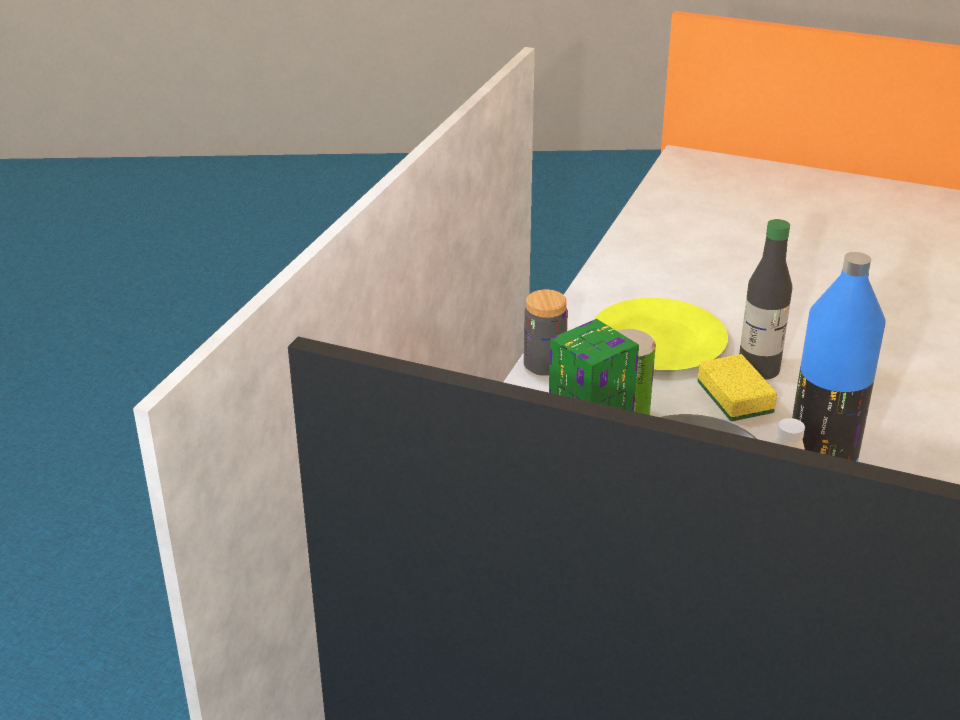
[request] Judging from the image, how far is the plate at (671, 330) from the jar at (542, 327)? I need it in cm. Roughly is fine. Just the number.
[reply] 25
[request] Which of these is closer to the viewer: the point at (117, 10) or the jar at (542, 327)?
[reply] jar at (542, 327)
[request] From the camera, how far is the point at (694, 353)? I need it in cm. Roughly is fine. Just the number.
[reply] 186
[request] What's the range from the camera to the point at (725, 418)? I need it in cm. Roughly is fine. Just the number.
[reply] 174
